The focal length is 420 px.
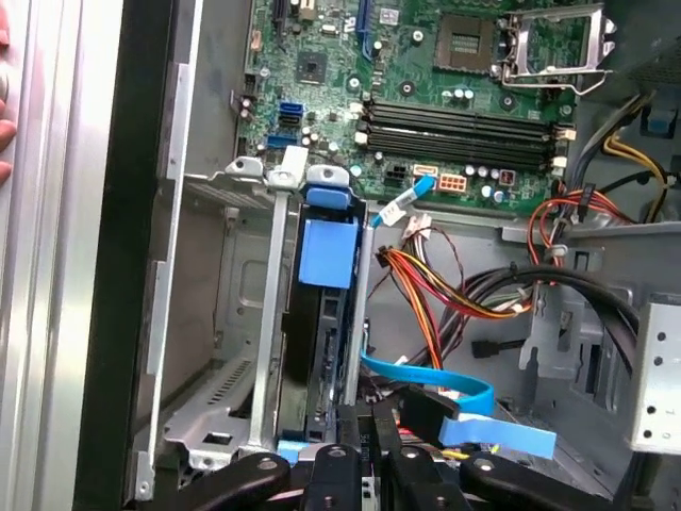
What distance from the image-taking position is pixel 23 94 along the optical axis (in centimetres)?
32.8

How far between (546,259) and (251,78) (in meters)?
0.251

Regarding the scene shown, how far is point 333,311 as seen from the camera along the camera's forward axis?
18.0 cm

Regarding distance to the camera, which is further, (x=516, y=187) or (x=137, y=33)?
(x=516, y=187)

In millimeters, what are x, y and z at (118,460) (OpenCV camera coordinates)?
(-85, 77, 160)

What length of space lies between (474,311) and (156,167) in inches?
7.61

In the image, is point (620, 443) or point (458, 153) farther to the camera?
point (458, 153)

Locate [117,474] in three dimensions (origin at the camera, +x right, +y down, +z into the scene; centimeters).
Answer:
(-8.6, 8.2, 16.0)

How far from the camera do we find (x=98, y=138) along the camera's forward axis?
329mm

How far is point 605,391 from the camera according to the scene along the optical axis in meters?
0.310

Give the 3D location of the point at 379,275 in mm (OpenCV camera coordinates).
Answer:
(30, 11, 325)

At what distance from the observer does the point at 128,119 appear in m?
0.157

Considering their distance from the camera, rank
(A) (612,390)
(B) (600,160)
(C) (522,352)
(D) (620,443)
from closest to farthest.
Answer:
(D) (620,443), (C) (522,352), (A) (612,390), (B) (600,160)

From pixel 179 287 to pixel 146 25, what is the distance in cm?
13.3

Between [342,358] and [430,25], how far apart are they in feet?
0.858

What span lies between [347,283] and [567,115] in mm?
246

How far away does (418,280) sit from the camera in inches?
10.30

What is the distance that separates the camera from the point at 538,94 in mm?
313

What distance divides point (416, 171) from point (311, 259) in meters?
0.162

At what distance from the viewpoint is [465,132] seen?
0.309 metres

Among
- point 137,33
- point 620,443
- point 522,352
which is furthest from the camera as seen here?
point 522,352

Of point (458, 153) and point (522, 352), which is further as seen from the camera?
point (458, 153)

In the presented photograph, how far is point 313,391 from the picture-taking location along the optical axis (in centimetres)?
18.0
